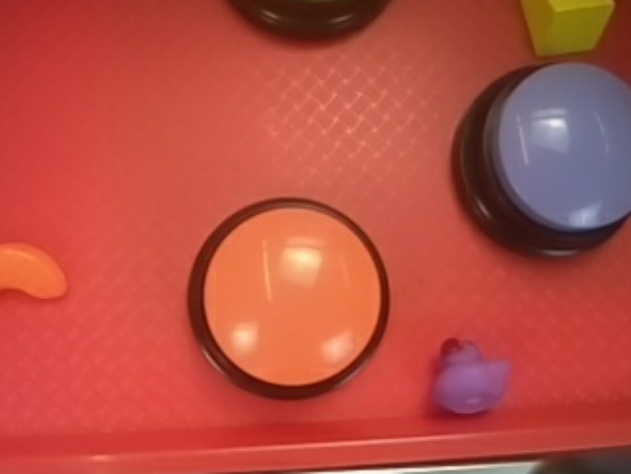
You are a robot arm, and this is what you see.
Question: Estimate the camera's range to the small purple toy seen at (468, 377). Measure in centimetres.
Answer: 27.6 cm

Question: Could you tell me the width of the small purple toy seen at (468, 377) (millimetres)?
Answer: 30 mm

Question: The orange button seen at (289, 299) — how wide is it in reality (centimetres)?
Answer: 8.2 cm

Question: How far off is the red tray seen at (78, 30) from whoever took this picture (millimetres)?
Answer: 294 mm

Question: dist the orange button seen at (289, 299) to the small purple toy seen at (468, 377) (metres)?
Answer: 0.086 m

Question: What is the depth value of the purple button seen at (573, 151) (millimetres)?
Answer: 269 mm

